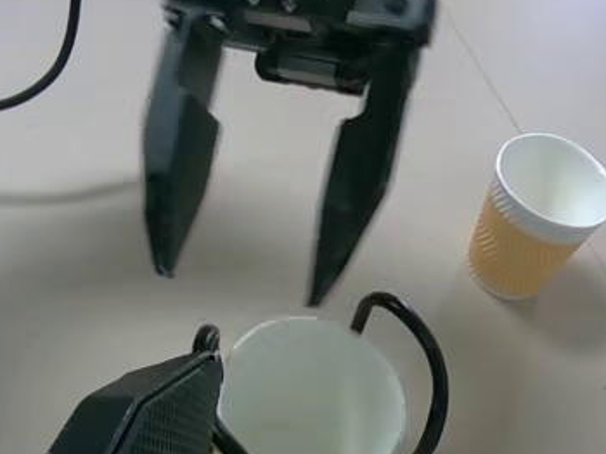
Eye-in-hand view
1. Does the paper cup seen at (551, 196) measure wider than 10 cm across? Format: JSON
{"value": false}
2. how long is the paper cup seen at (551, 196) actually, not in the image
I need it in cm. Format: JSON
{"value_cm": 10}
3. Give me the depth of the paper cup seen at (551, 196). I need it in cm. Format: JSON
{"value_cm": 42}
